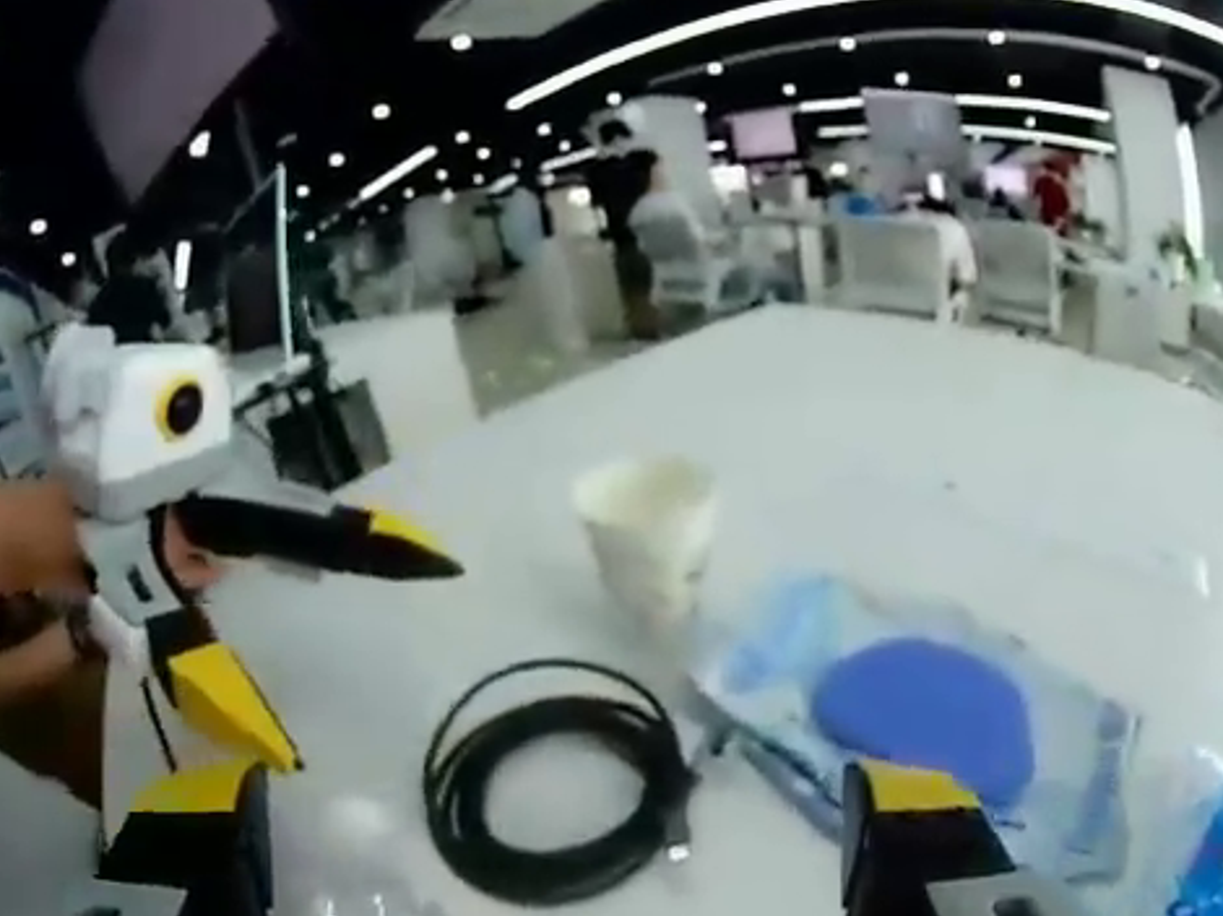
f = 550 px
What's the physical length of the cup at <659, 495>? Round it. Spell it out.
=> three inches
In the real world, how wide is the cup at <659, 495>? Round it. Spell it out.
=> two inches
